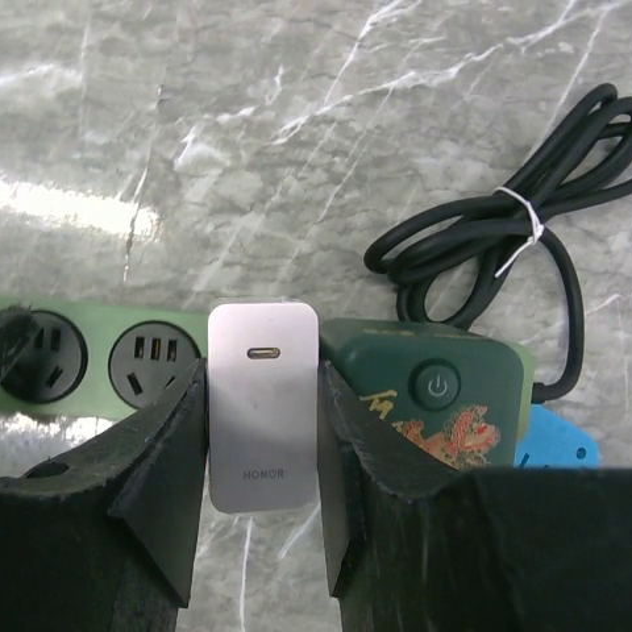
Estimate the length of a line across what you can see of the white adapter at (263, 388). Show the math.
Actual span ≈ 5.4 cm
Opposite edges: (263, 302), (263, 510)
Apparent span = 510 − 302 = 208 px
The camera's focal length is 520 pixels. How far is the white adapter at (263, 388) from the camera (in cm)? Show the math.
Distance = focal length × actual span ÷ apparent span = 520 × 5.4 ÷ 208 = 13.5 cm
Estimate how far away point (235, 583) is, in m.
0.248
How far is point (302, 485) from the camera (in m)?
0.136
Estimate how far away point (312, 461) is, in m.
0.135
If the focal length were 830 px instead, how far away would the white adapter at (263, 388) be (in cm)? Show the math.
Distance = focal length × actual span ÷ apparent span = 830 × 5.4 ÷ 208 = 21.5 cm
